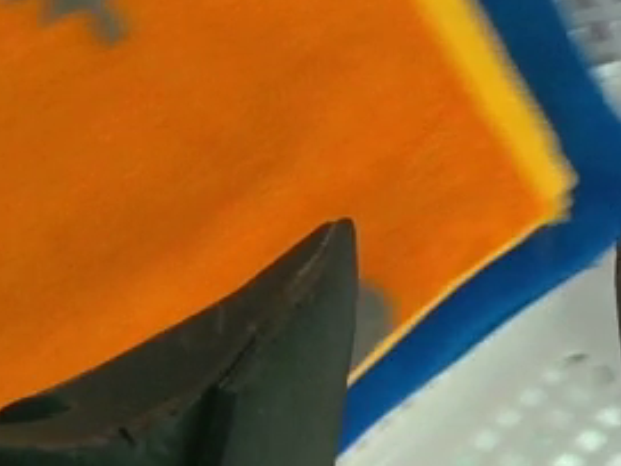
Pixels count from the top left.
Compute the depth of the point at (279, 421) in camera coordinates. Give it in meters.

I'd estimate 0.099 meters.

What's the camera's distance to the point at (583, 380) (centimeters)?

29.8 centimeters.

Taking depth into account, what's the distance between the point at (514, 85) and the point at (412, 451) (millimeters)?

roughly 136 millimeters

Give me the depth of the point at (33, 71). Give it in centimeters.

Depth: 19.6 centimeters.

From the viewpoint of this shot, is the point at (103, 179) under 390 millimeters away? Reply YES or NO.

YES

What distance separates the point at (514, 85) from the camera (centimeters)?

Close to 22.3 centimeters.

